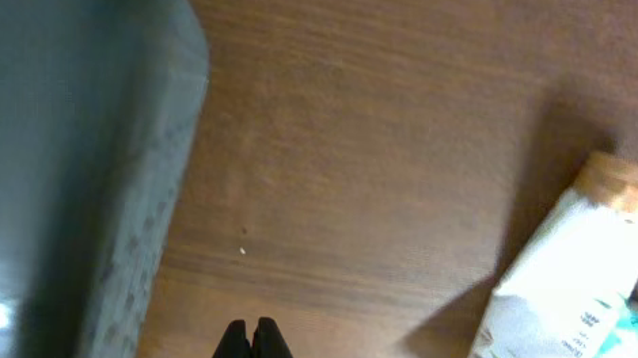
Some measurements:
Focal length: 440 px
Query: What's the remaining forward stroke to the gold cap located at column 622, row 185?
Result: 15.9 cm
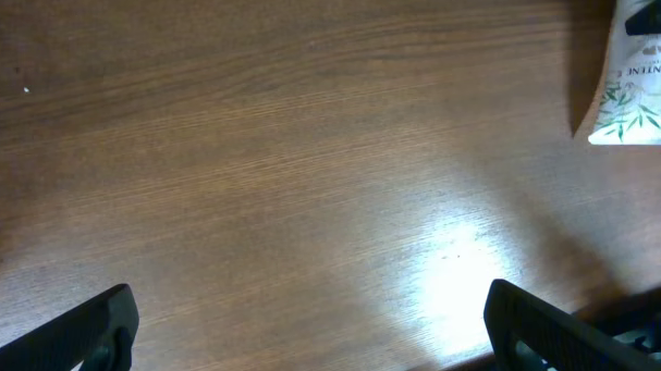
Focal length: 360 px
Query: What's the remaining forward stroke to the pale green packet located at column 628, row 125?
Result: 26.4 cm
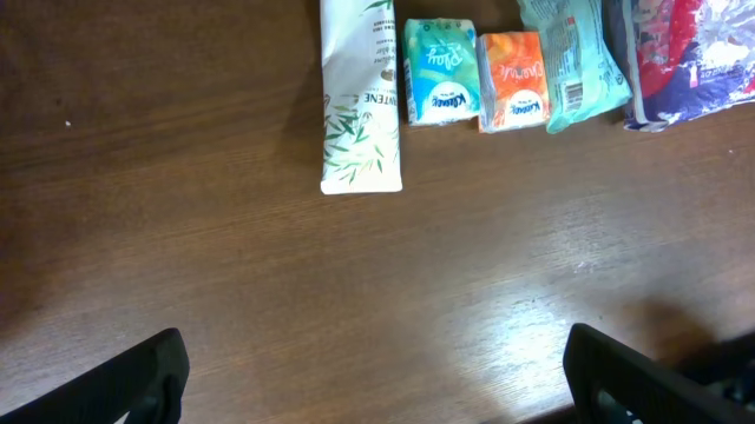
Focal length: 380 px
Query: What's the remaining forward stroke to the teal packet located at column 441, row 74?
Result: 23.0 cm
